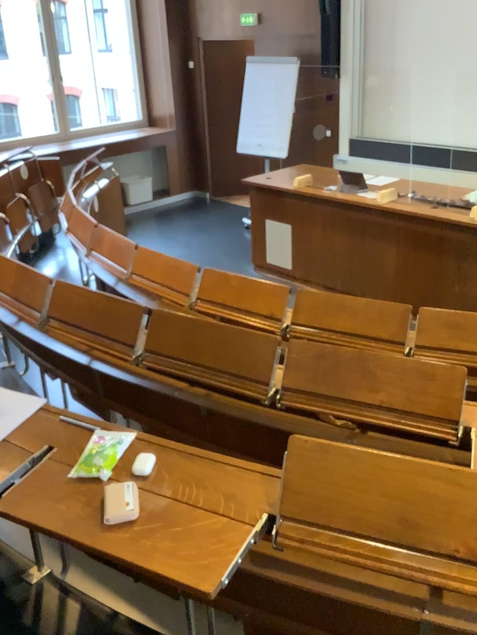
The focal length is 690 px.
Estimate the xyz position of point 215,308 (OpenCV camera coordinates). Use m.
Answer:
(-0.11, -0.04, 3.41)

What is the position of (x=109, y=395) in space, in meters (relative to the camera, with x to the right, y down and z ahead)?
(-0.60, 0.36, 3.22)

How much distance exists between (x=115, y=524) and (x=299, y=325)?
1.80 m

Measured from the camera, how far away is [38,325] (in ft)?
10.2

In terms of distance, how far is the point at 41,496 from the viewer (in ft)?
5.03

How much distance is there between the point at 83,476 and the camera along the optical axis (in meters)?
1.57

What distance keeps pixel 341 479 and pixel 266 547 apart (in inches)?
9.0

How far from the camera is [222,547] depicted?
1.35 m

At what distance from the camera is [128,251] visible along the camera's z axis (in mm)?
4013

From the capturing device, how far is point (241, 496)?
147cm

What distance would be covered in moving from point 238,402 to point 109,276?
6.82 feet

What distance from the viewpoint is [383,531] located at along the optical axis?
1.31 m

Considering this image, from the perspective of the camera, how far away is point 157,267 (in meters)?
3.79

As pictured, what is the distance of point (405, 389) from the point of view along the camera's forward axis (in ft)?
6.83

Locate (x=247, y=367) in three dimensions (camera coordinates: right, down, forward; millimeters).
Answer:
(31, 167, 2332)

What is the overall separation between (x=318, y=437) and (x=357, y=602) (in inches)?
27.2

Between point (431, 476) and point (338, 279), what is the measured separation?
1.90 m
